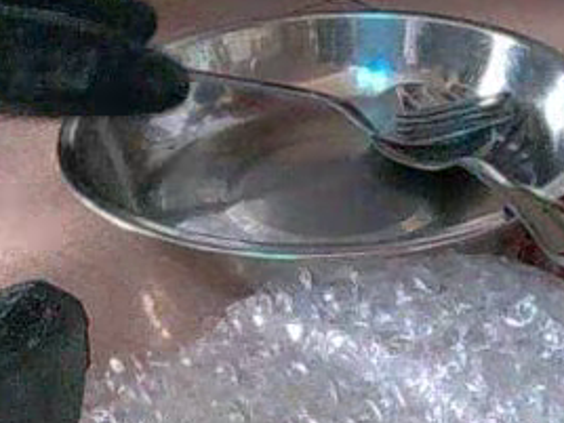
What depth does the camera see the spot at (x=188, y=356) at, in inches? 8.0
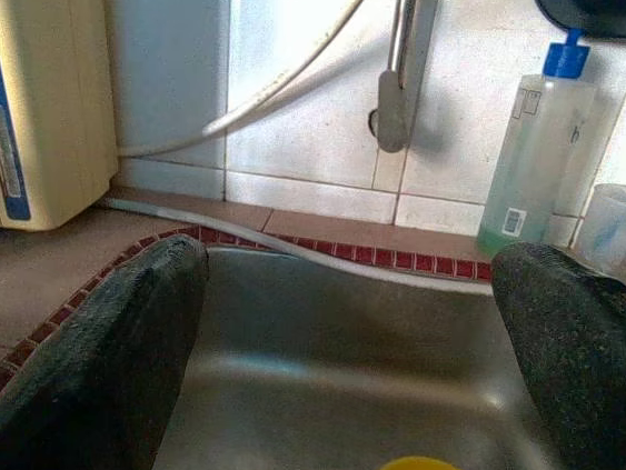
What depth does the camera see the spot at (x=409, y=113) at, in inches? 17.7
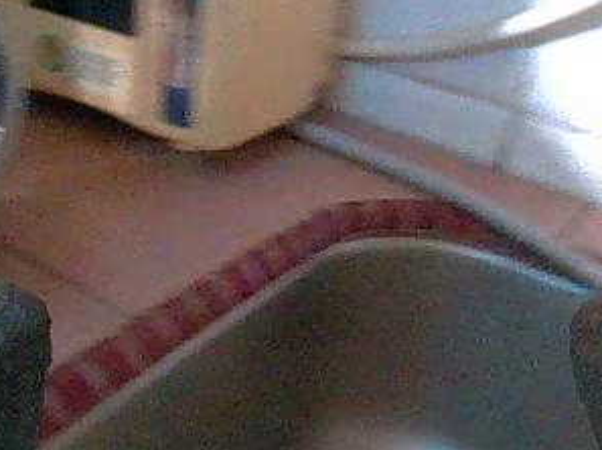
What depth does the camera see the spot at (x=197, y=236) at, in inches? 14.7
